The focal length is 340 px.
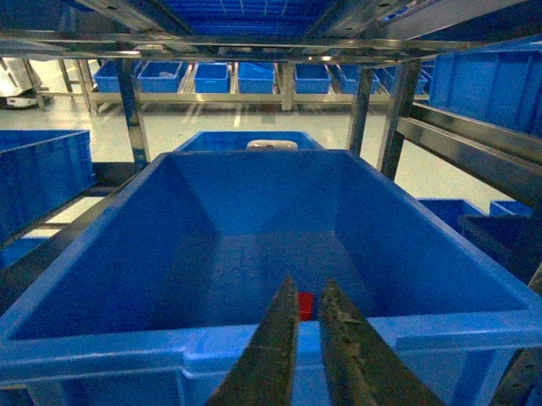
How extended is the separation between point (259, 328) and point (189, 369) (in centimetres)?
12.9

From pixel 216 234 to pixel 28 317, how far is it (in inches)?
18.43

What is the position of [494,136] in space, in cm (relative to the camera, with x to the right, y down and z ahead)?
(40.7, -13.9, 62.7)

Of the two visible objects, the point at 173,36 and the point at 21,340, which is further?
the point at 173,36

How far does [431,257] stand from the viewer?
342mm

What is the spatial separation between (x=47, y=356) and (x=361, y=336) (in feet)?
0.607

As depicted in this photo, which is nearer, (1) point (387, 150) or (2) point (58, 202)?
(2) point (58, 202)

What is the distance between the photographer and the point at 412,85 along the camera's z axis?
0.912 m

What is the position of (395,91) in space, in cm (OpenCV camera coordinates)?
(33.2, -33.4, 94.2)

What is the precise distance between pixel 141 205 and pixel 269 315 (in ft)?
1.299

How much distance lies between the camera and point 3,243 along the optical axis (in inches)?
27.38

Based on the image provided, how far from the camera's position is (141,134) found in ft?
3.308

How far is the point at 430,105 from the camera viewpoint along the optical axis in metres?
1.063

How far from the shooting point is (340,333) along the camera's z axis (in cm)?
7.7

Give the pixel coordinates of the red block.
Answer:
[306,306]

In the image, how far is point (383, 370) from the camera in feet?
0.211

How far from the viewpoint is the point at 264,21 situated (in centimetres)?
57.5

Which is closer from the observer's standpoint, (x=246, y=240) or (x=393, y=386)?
(x=393, y=386)
